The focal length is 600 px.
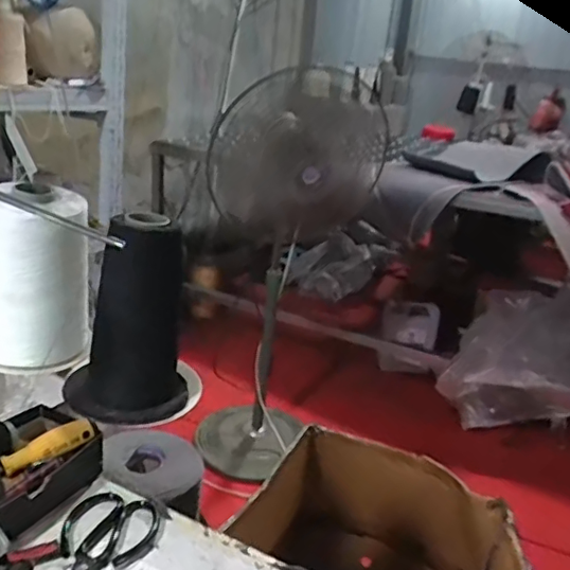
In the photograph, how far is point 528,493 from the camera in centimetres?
184.2

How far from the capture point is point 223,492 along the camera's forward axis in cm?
184.0

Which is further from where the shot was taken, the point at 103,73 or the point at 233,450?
the point at 233,450

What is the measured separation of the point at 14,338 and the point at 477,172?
2.04m

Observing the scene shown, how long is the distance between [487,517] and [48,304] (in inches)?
33.40

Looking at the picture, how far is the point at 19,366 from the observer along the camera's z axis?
0.57m

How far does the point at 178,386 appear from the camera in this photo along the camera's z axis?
573mm

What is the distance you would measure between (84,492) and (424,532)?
2.329 ft

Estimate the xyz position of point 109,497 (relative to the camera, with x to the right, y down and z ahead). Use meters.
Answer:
(-0.203, 0.246, 0.689)

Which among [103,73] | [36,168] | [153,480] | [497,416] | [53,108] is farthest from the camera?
[497,416]

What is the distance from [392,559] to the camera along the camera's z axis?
1197 mm

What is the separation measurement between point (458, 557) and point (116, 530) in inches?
28.48

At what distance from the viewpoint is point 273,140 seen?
5.301 feet

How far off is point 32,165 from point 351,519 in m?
1.58

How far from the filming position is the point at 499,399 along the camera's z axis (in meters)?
2.20

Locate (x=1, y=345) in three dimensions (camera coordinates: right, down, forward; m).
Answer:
(-0.271, 0.058, 0.568)

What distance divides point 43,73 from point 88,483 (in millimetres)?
1422

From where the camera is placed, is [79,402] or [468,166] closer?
[79,402]

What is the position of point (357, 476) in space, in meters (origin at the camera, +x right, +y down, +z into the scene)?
(0.145, 0.381, 1.186)

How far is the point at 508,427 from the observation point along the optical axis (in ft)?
7.67

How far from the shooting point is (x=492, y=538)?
3.429 ft

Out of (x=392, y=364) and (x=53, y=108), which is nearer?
(x=53, y=108)

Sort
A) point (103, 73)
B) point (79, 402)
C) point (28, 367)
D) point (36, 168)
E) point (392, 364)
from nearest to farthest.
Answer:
point (79, 402), point (28, 367), point (103, 73), point (36, 168), point (392, 364)
